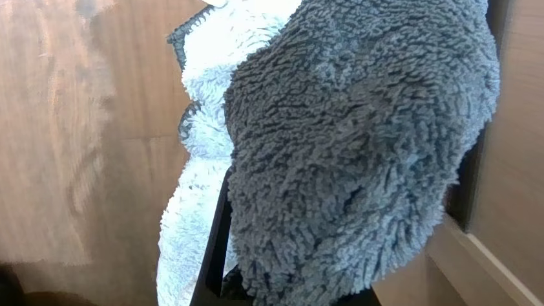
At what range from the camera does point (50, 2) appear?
0.399 metres

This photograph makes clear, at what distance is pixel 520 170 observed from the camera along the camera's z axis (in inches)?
14.90

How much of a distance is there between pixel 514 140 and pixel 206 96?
0.330 metres

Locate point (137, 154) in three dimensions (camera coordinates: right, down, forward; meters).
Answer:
(-0.155, 0.001, 0.461)

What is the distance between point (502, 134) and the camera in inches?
15.86

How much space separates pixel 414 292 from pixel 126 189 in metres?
0.399

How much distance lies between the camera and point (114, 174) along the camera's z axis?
18.30 inches

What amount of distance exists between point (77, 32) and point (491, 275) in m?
0.471

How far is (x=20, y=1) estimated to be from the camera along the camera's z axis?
394 mm

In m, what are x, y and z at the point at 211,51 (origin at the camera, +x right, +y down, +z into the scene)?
(-0.023, -0.038, 0.156)

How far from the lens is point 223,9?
0.157m

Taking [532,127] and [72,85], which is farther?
[72,85]

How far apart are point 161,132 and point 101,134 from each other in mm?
67

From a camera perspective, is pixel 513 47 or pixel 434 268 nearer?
pixel 513 47

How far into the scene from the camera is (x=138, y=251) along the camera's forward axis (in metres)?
0.503

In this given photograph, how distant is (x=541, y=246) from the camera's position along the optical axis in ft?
1.162

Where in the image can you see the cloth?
[344, 145]

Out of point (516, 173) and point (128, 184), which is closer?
point (516, 173)
